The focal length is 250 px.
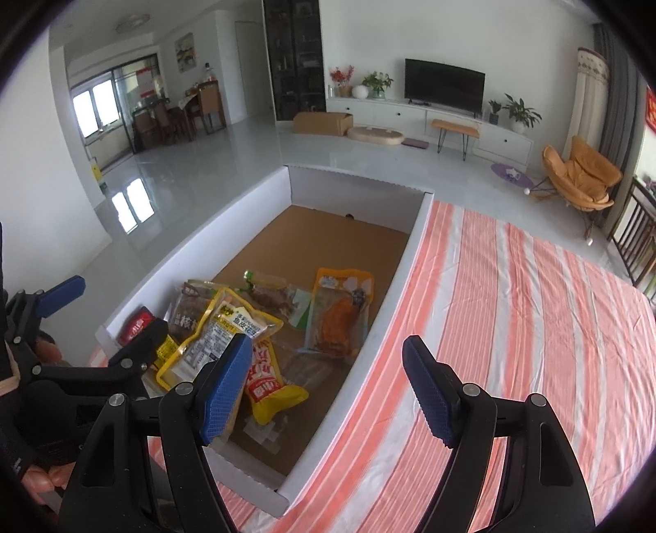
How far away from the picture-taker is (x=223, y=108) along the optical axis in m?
3.182

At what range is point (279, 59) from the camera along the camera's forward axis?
2325 mm

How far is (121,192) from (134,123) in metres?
1.819

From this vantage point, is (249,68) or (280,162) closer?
(280,162)

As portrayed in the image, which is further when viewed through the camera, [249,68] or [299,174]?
[249,68]

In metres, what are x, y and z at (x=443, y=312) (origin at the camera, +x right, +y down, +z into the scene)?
(0.180, 0.062, 0.354)

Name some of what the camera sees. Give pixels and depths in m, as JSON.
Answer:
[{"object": "orange packet", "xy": [342, 312], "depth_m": 0.357}, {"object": "orange-and-white striped cloth", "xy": [513, 328], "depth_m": 0.318}]

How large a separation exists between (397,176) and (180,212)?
1.745 m

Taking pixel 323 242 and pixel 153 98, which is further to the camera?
pixel 153 98

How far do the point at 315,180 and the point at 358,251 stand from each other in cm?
17.5

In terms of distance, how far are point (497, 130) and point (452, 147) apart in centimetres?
55.3

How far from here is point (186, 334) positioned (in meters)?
0.266

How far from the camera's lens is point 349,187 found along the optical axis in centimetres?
46.7

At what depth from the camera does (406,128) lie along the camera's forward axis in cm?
233.6

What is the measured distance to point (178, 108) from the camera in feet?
9.302

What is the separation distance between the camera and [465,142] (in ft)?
6.781

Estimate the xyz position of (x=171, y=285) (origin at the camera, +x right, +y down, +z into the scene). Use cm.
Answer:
(-22.5, 2.0, 32.2)

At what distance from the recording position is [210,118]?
10.275 feet
